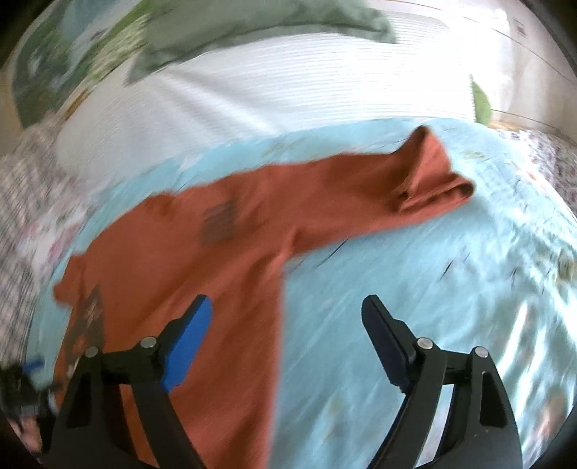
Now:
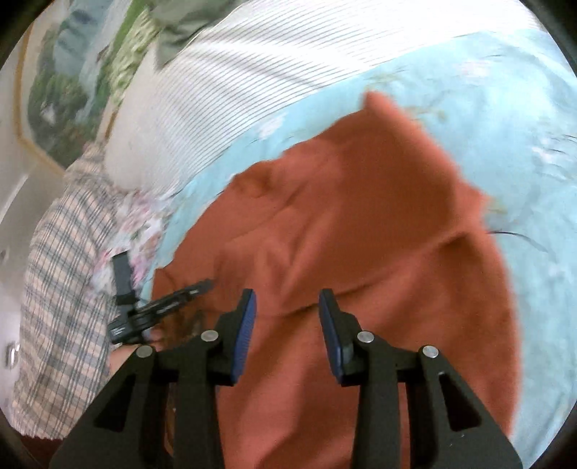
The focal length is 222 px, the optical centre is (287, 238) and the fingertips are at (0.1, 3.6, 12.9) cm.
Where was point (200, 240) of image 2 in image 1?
[110, 240]
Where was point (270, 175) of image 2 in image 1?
[171, 203]
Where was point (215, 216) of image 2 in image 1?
[126, 224]
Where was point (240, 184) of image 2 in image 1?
[151, 203]
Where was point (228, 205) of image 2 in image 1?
[137, 217]
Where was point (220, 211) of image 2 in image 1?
[131, 221]
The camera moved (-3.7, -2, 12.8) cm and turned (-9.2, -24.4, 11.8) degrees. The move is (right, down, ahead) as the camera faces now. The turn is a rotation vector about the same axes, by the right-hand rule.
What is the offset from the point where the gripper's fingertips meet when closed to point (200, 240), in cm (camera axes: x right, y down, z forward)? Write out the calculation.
In image 1: (110, 240)
Lens distortion: too large to triangulate
Depth ≈ 35.1 cm
Right of the camera ≈ -14.5 cm
Down from the camera ≈ 0.4 cm
Offset = (right, down, depth) − fingertips = (-14.5, 0.4, 35.1) − (0.1, 3.6, 12.9) = (-14.6, -3.2, 22.2) cm
Would the fingertips close on that exact spot? no
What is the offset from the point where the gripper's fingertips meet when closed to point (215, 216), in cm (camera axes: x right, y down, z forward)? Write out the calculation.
In image 1: (126, 224)
Lens distortion: too large to triangulate
Depth ≈ 35.6 cm
Right of the camera ≈ -11.9 cm
Down from the camera ≈ -3.6 cm
Offset = (right, down, depth) − fingertips = (-11.9, -3.6, 35.6) − (0.1, 3.6, 12.9) = (-12.0, -7.2, 22.7) cm
Would the fingertips close on that exact spot? no
